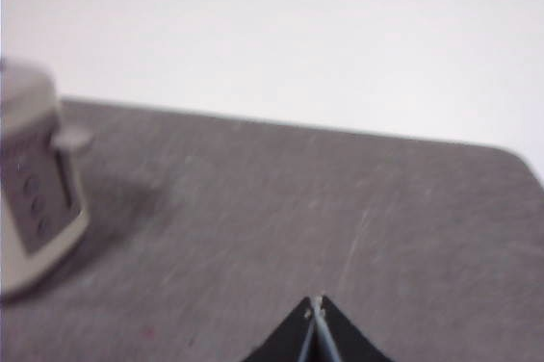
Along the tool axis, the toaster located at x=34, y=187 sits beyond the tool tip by 24.1 cm.
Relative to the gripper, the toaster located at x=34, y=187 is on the left.
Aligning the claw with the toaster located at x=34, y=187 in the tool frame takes 23.1 cm to the left and 2.9 cm down.
